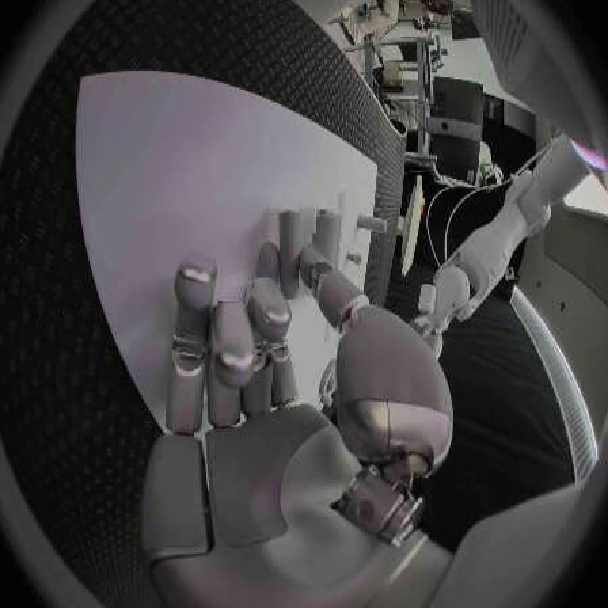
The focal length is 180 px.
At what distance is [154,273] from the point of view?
7.4 centimetres

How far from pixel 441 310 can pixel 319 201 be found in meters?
0.35

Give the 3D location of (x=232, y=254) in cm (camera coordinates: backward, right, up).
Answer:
(-11.2, -4.6, 2.6)

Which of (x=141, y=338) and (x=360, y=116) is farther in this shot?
(x=360, y=116)

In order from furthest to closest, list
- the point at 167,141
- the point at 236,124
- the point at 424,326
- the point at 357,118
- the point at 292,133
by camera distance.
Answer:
the point at 424,326
the point at 357,118
the point at 292,133
the point at 236,124
the point at 167,141

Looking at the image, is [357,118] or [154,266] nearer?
[154,266]

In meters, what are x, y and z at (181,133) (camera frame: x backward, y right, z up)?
(-0.064, -0.062, 0.069)

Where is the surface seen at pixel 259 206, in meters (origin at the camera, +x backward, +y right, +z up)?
(-0.118, -0.031, 0.054)

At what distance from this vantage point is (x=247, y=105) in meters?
0.09

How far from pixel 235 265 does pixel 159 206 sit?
57mm

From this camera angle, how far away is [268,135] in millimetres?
105

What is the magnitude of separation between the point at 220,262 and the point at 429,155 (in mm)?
1259

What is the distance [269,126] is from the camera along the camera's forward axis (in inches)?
4.07

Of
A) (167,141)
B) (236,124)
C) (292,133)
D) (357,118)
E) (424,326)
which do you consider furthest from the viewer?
(424,326)

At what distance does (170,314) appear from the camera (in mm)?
86

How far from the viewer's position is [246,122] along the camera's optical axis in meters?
0.09

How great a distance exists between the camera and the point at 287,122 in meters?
0.11

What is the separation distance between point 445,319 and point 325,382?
0.30 m

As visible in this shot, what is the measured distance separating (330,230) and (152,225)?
12.7 centimetres

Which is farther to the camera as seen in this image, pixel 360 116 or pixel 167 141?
pixel 360 116

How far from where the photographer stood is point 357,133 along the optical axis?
20.8 centimetres

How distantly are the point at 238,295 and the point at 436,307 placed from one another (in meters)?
0.41

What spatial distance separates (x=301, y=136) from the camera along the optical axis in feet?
0.42
